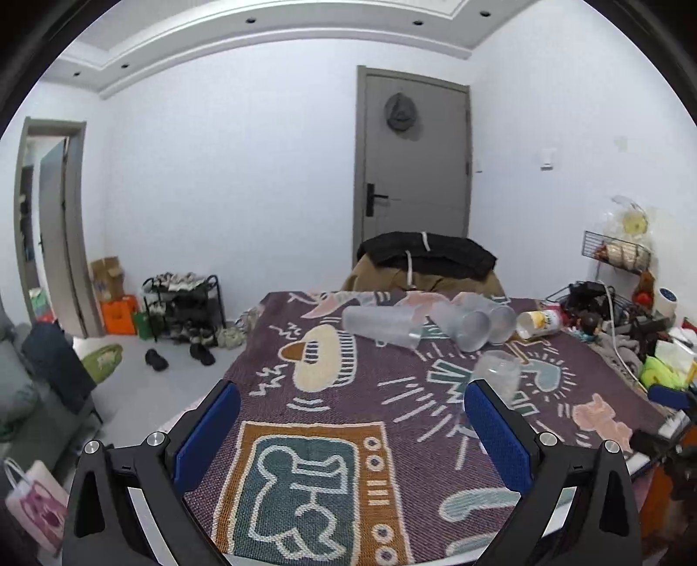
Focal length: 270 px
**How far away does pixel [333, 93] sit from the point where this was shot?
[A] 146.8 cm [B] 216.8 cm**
[A]

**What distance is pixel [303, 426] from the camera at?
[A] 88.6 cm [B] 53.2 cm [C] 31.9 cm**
[C]

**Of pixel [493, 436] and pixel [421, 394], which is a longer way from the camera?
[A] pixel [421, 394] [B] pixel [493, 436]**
[A]

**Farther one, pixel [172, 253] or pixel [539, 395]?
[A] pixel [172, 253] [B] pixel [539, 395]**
[A]

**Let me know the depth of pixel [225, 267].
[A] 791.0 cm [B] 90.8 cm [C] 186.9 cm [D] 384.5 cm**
[C]

